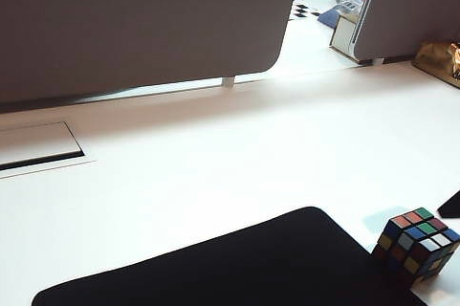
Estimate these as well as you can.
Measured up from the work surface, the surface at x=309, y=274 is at 0.0 cm.
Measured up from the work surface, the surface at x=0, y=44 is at 10.6 cm.
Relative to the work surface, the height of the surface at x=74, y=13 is 14.3 cm.
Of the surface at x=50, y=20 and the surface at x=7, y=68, the surface at x=50, y=20 is higher.
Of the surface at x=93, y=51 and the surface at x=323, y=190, the surface at x=323, y=190 is lower.
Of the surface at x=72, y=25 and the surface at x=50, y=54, the surface at x=50, y=54 is lower.
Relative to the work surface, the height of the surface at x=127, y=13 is 14.1 cm.
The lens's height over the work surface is 35.0 cm.
